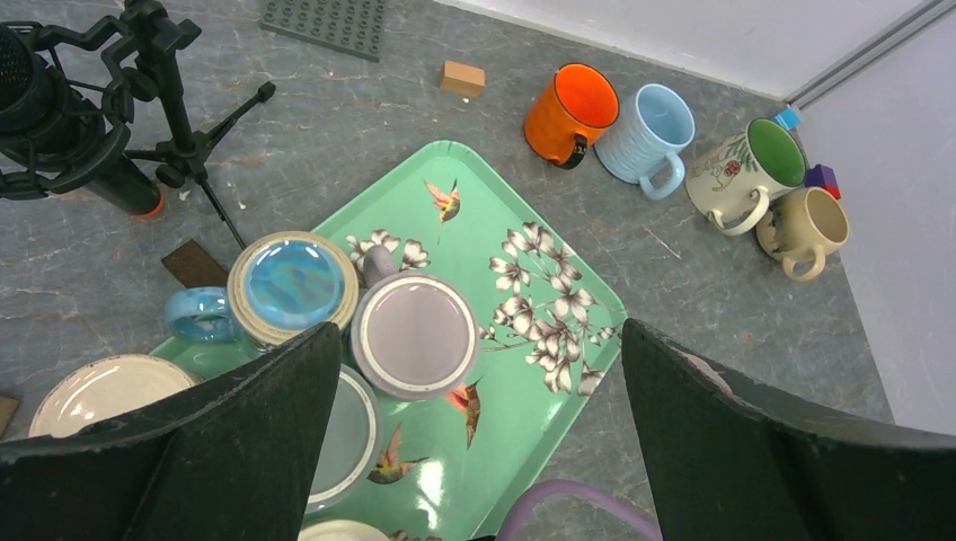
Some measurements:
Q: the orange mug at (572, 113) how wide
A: 3.3 in
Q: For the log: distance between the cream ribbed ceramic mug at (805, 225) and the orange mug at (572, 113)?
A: 13.7 in
